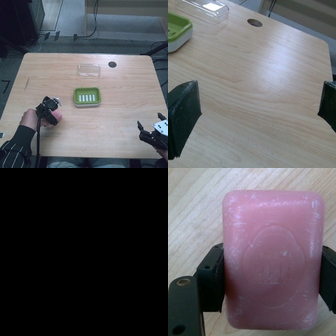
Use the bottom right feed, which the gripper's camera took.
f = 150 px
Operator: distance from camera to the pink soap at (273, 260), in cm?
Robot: 7.4 cm
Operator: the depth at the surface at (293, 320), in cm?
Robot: 7.9 cm
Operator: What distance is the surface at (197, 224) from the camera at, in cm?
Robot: 11.4 cm
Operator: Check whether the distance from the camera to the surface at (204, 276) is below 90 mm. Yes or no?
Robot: yes
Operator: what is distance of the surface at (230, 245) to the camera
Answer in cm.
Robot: 7.7 cm
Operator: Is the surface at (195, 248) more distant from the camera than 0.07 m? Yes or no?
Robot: yes
